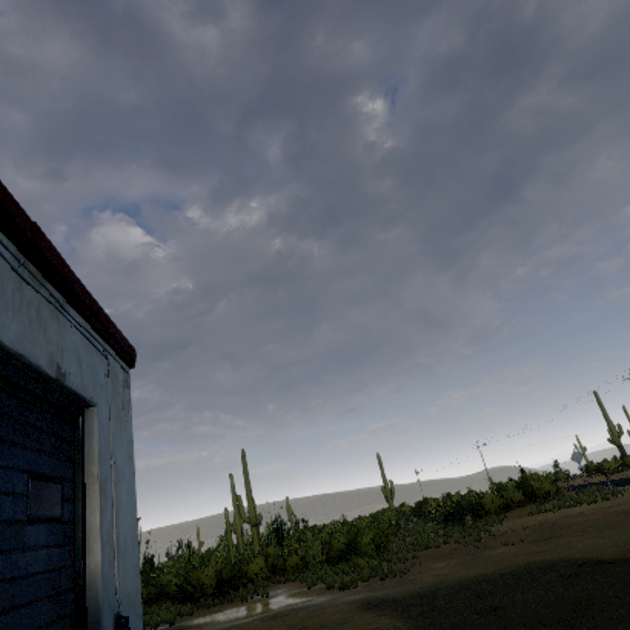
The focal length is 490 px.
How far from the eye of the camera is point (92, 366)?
4.83 meters

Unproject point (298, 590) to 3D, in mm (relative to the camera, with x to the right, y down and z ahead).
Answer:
(-779, 10930, 20667)

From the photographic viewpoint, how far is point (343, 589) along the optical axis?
56.4 ft

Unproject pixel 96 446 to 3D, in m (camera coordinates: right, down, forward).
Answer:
(-2.09, 1.22, 4.63)

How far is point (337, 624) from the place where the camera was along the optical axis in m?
11.4

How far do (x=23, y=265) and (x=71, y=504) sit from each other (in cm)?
215

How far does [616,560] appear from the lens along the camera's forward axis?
1220 centimetres

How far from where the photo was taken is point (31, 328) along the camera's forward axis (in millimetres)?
3506

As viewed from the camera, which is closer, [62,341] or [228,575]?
[62,341]

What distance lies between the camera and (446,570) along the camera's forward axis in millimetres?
16592

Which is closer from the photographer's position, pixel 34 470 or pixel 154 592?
pixel 34 470

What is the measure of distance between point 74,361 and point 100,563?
1744 millimetres

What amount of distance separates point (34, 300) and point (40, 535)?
173 cm

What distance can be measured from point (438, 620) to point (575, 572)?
12.9 ft

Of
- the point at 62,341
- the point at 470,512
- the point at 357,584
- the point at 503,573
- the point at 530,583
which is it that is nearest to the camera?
the point at 62,341

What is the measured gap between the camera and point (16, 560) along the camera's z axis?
3.23m

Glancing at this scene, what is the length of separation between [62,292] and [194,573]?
69.2ft

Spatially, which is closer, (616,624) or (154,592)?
(616,624)

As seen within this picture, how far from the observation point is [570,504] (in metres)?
27.1

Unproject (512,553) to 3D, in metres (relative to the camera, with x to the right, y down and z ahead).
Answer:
(6.20, 7.54, 16.90)

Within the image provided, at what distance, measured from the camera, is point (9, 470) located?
3279 millimetres

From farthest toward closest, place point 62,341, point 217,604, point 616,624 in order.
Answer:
point 217,604
point 616,624
point 62,341

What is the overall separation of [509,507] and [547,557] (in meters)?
19.5
